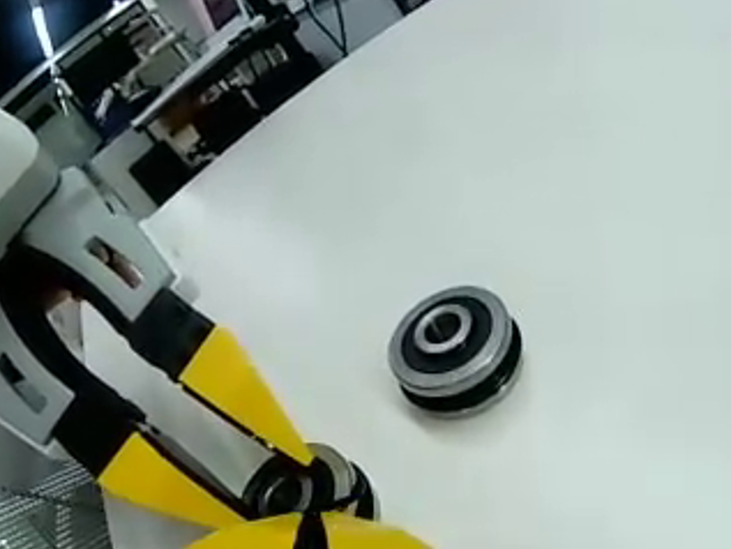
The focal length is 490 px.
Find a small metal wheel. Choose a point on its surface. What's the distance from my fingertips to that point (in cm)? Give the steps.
Where the fingertips would meet: pixel (311, 506), depth ≈ 12.5 cm
Small metal wheel: pixel (455, 347), depth ≈ 13.8 cm
Ahead = object depth − fingertip depth = 13.8 − 12.5 = 1.3 cm
Right of the fingertips ≈ 4.3 cm
Down from the fingertips ≈ -4.3 cm
Distance = √(ahead² + right² + down²) = √(1.3² + 4.3² + (-4.3)²) = 6.2 cm
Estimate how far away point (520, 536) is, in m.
0.102
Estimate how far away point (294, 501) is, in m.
0.129
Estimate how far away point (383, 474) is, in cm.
14.2
